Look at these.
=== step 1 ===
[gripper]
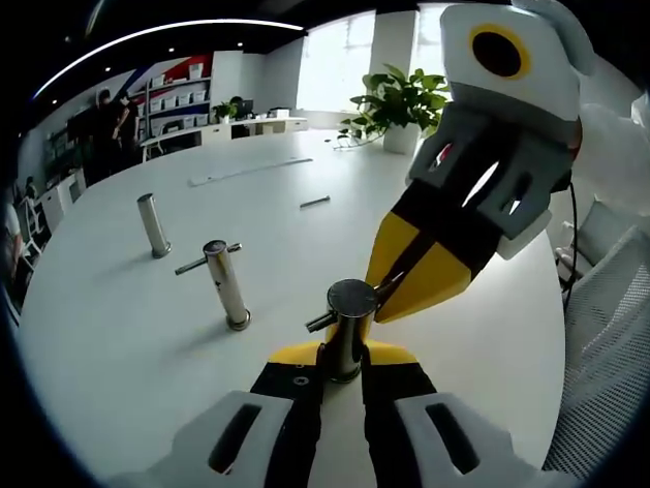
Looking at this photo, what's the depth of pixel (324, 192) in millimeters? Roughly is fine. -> approx. 337 mm
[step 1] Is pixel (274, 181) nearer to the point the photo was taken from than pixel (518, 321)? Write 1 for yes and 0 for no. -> 0
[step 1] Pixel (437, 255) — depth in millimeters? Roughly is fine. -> approx. 83 mm
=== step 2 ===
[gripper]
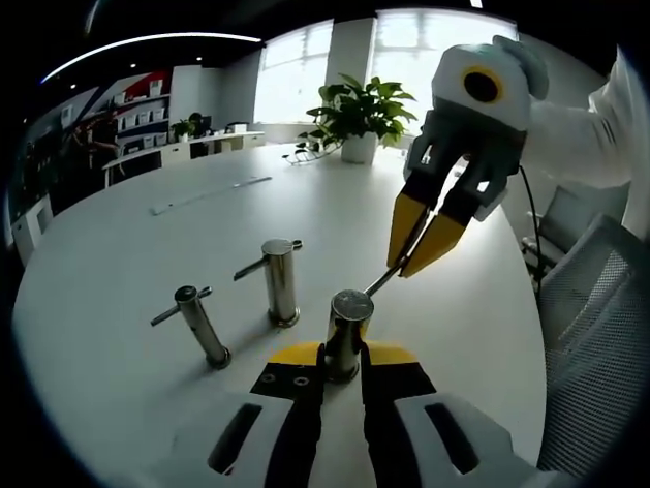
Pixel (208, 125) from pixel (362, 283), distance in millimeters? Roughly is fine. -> approx. 3975 mm
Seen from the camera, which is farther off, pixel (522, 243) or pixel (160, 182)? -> pixel (522, 243)
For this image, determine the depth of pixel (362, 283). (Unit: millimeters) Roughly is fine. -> approx. 208 mm
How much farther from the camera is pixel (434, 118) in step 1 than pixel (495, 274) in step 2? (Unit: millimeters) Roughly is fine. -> 401 mm
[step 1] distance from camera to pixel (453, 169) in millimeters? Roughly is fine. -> approx. 90 mm
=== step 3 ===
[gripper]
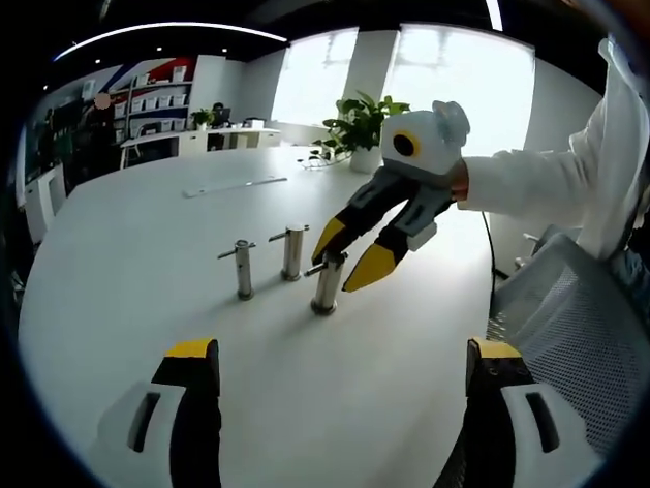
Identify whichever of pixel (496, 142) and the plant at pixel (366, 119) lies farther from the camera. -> pixel (496, 142)
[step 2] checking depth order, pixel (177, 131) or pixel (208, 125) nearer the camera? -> pixel (177, 131)
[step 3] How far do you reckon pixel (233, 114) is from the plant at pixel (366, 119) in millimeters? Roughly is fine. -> approx. 5313 mm
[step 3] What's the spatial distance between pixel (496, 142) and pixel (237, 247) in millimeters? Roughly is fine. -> approx. 2574 mm
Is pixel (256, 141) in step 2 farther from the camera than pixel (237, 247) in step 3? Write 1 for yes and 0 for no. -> 1
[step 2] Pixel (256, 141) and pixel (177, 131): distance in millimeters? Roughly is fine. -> approx. 1261 mm
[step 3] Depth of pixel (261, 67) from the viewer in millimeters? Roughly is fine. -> approx. 3611 mm
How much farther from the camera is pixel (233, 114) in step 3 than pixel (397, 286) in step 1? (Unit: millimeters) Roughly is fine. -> 4422 mm
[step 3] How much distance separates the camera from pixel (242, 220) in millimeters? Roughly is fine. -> approx. 357 mm
